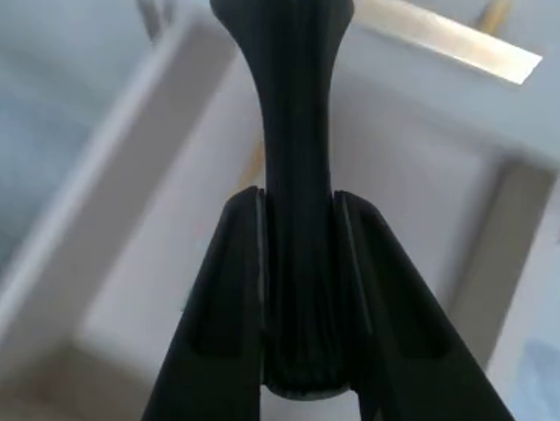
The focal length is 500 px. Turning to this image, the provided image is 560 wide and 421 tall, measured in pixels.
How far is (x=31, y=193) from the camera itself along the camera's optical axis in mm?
966

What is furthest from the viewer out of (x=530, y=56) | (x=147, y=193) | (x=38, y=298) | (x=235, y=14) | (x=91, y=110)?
(x=91, y=110)

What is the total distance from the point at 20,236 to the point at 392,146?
0.747 metres

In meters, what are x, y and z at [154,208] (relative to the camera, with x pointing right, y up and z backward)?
(-0.135, 0.002, -0.524)

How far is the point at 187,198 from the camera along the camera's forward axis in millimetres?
534

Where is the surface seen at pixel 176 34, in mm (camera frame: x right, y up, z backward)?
(-89, 151, -424)

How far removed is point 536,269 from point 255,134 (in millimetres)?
310

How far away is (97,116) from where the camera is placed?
2.610ft

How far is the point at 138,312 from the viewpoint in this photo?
1.643ft

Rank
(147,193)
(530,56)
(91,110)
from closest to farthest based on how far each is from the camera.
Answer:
1. (530,56)
2. (147,193)
3. (91,110)

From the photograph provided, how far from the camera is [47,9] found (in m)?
0.505

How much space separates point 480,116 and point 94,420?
0.446 meters

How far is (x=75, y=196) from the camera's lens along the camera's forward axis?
37.7cm

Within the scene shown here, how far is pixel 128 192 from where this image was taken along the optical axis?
45.6cm

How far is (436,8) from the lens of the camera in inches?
11.72

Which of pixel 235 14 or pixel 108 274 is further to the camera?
pixel 108 274

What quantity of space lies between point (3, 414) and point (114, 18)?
0.355 metres

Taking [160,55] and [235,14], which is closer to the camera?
[235,14]

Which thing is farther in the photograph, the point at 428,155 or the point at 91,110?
the point at 91,110

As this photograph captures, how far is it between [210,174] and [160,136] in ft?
0.295

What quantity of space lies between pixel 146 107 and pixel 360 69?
0.581ft

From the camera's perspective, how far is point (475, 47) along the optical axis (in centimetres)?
29.0

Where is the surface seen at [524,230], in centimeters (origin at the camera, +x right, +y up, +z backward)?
(21.3, -1.7, -43.9)
